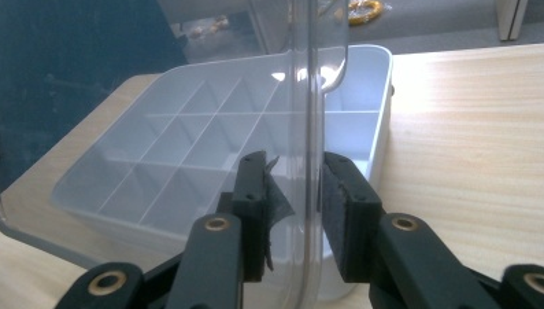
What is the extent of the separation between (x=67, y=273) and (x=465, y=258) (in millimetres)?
382

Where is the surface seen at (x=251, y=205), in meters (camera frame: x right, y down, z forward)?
(-0.005, 0.013, 0.075)

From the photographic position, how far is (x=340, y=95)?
1.189 ft

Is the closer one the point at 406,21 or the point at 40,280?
the point at 40,280

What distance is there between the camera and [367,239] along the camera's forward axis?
3.02 inches

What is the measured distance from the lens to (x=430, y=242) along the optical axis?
0.212 ft

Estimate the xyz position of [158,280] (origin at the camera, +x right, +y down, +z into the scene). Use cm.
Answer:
(-2.4, 2.7, 6.2)

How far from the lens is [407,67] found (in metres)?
0.397

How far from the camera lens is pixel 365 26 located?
5.624 ft

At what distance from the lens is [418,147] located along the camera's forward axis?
30.3cm

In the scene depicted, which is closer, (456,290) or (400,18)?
(456,290)

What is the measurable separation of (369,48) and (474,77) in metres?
0.139

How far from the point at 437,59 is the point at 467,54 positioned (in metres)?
0.034

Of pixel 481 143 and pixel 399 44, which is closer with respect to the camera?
pixel 481 143

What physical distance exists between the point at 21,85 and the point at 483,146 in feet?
1.314

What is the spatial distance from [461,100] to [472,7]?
1.595 m

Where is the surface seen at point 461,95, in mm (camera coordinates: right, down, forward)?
(211, -66, 335)

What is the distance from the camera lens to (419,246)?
0.207 ft

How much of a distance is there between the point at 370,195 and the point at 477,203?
8.78 inches

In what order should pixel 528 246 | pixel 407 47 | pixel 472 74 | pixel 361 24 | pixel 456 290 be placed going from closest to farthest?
1. pixel 456 290
2. pixel 528 246
3. pixel 472 74
4. pixel 407 47
5. pixel 361 24

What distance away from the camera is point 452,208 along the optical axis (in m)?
0.251

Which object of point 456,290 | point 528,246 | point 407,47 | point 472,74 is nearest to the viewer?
point 456,290

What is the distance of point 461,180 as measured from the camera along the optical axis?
26.6 centimetres
